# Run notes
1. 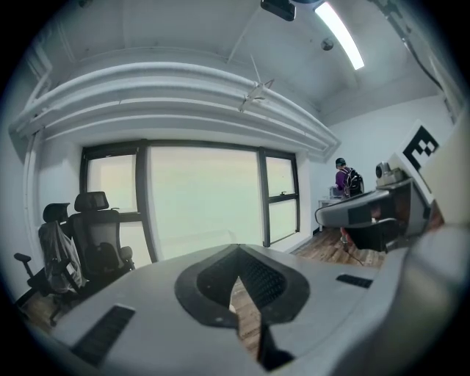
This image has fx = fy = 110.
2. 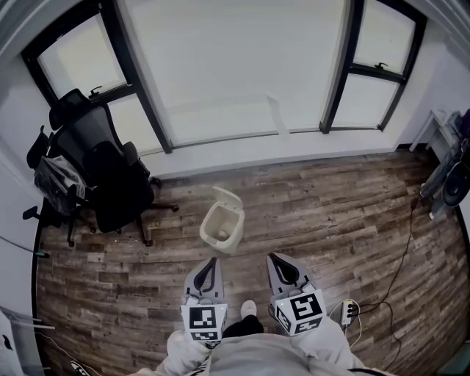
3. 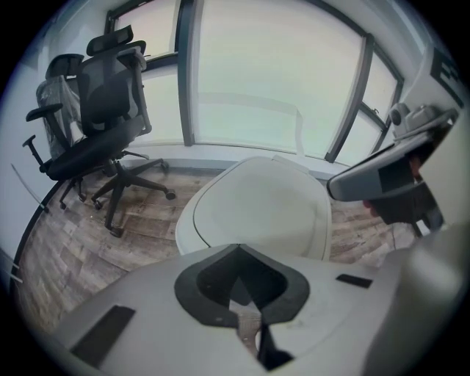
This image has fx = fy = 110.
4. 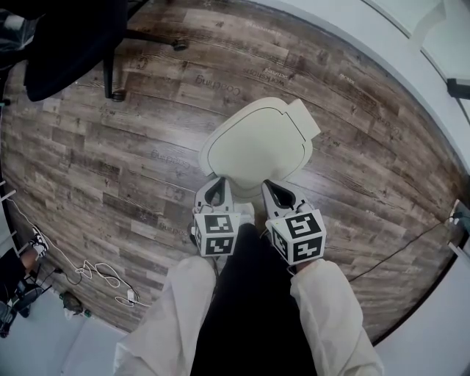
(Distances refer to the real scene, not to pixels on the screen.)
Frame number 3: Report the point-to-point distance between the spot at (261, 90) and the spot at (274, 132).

about 0.43m

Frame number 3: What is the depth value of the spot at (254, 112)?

about 0.90m

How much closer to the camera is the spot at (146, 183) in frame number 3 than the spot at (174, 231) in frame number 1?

0.69m

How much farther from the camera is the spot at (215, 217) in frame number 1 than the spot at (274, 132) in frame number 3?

0.44m

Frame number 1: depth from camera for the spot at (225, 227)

about 1.54m

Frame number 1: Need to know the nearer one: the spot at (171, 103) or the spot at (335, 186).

the spot at (171, 103)

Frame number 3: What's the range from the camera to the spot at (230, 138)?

about 1.09m

